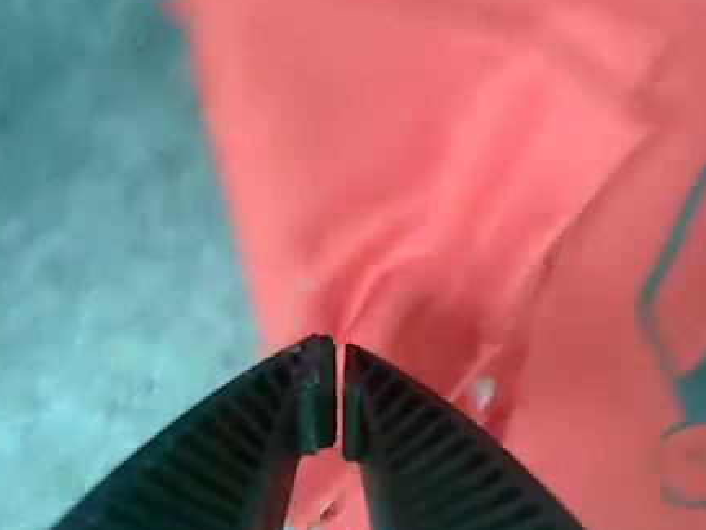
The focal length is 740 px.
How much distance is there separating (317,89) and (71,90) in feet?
0.184

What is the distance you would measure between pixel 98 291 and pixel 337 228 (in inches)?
2.59

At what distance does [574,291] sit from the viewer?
16.6cm

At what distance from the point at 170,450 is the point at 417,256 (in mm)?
73

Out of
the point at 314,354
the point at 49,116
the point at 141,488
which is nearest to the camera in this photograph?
the point at 141,488

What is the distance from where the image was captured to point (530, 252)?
0.159 meters

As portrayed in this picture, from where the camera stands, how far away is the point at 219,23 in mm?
142

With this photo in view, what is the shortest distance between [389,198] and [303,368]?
0.045 metres

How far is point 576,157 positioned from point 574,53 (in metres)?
0.022

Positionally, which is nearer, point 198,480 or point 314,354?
point 198,480

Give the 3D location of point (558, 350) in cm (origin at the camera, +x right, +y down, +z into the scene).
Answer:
(4.7, 2.0, 17.1)

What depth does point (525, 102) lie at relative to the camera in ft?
0.483

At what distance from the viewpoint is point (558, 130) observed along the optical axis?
0.491 feet

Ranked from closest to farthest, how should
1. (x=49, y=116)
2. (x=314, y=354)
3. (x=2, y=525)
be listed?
(x=314, y=354) → (x=49, y=116) → (x=2, y=525)

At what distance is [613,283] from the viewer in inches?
6.54

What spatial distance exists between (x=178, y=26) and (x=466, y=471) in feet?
0.355

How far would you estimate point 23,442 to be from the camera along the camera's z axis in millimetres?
201

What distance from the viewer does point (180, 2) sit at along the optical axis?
0.150 metres

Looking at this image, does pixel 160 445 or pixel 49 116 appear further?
pixel 49 116

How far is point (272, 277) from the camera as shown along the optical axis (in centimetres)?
16.0

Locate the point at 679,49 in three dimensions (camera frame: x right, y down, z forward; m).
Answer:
(0.066, -0.044, 0.149)

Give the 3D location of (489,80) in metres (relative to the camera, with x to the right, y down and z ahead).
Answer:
(0.027, -0.037, 0.146)

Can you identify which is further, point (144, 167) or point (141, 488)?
point (144, 167)
